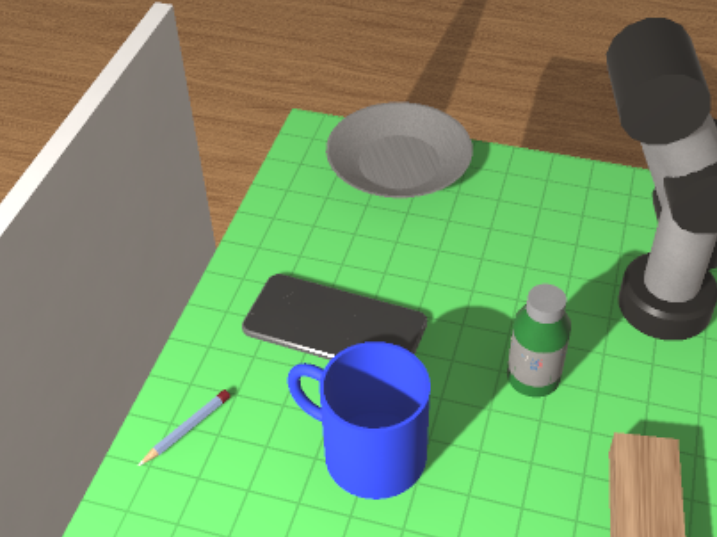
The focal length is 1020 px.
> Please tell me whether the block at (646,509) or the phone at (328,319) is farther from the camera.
phone
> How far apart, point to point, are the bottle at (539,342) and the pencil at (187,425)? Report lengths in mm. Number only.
290
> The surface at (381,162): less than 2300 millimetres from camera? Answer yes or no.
Yes.
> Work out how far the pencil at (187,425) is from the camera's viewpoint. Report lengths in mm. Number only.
828
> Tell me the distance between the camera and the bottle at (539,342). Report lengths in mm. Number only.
798
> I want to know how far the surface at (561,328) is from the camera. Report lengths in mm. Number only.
797
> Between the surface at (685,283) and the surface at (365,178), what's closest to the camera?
surface at (685,283)
